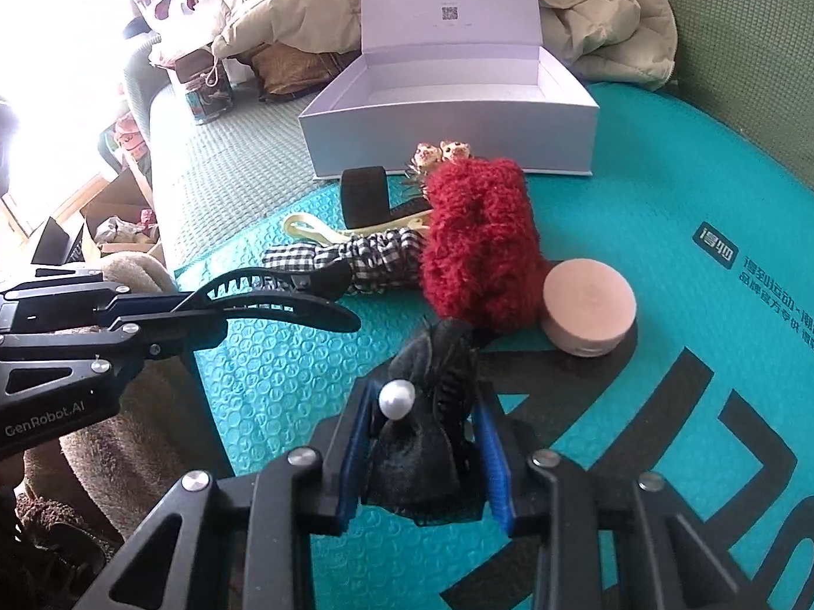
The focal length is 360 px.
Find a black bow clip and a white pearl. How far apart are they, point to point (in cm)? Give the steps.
Black bow clip: at (423, 450), depth ~ 8.7 cm
White pearl: at (395, 399), depth ~ 9.3 cm
Offset across the image ~ 1.4 cm
Depth offset = 9.3 - 8.7 = 0.6 cm
Straight-line distance = sqrt(offset across the image**2 + depth offset**2) = sqrt(1.4**2 + 0.6**2) = 1.5 cm
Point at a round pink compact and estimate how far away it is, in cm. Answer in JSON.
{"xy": [590, 307], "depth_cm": 15.9}
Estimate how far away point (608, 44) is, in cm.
36.6
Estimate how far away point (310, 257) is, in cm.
17.5
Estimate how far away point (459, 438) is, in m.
0.098
